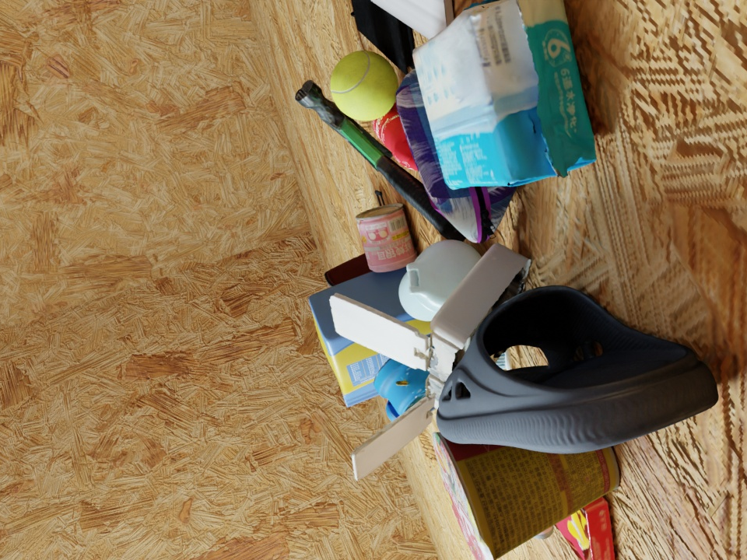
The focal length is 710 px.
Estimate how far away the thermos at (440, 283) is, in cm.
70.2
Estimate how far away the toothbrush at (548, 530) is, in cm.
68.9
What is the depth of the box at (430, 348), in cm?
55.8
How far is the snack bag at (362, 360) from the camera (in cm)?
100.2
